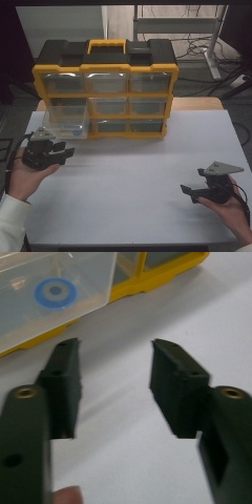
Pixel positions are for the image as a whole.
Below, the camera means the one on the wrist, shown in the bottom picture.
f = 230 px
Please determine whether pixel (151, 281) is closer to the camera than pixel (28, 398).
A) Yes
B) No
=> B)
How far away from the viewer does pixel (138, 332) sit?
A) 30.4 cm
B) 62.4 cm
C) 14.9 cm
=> A)
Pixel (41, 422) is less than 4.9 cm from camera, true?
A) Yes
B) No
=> B)
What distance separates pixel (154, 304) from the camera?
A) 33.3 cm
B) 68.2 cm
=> A)
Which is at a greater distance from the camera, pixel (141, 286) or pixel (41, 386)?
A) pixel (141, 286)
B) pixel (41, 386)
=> A)
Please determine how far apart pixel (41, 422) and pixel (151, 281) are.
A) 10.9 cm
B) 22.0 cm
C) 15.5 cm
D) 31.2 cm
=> D)
